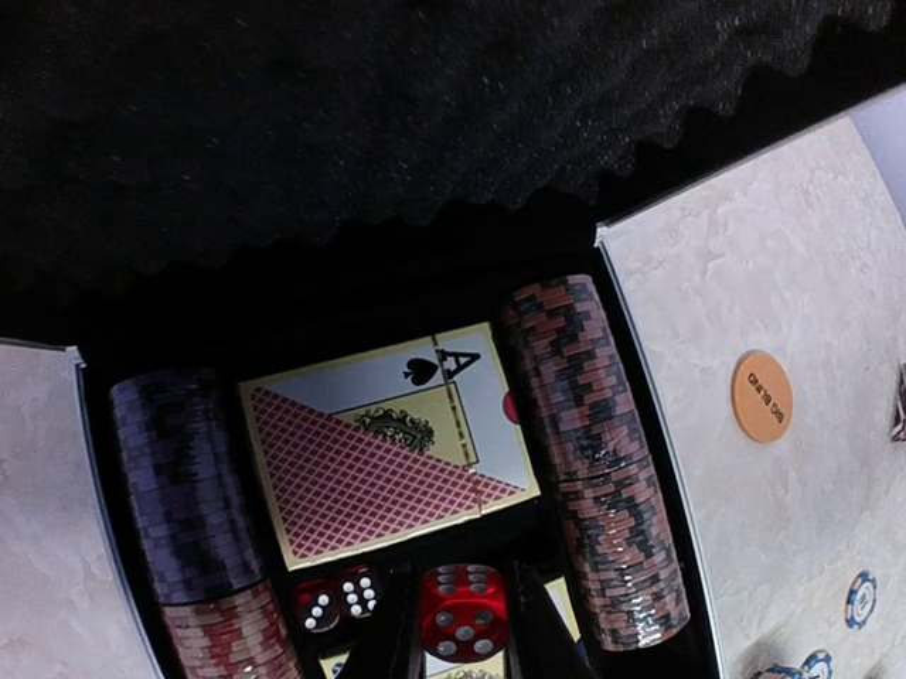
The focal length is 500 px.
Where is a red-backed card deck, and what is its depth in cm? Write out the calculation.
Location: (385, 446)
Edges: (259, 479), (514, 411)
Size in the image = √((514 - 259)² + (479 - 411)²) = 264 px
Real size ≈ 8.9 cm
Depth = focal length · real size / size in the image = 500 · 8.9 / 264 = 16.9 cm
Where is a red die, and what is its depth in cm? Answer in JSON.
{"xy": [316, 597], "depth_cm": 14.6}
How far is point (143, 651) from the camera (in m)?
0.14
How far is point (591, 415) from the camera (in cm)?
16.1
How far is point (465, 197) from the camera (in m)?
0.15
